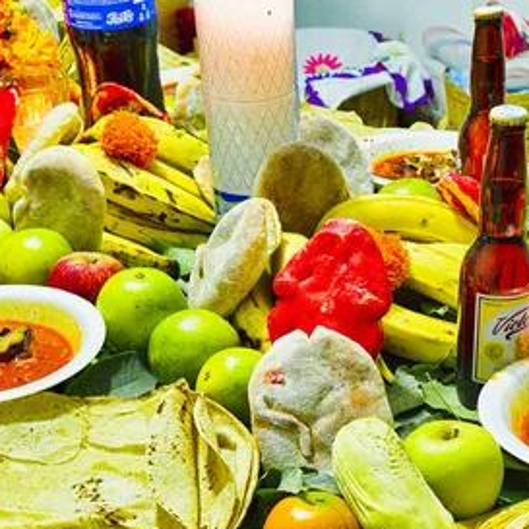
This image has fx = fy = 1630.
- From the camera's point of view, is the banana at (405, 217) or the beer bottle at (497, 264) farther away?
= banana
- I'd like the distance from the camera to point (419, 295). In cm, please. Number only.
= 132.8
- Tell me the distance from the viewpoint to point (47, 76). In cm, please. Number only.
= 170.6
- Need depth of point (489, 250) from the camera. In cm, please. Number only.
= 114.7
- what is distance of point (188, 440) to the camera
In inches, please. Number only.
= 44.2
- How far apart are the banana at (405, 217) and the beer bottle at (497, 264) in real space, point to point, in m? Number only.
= 0.214
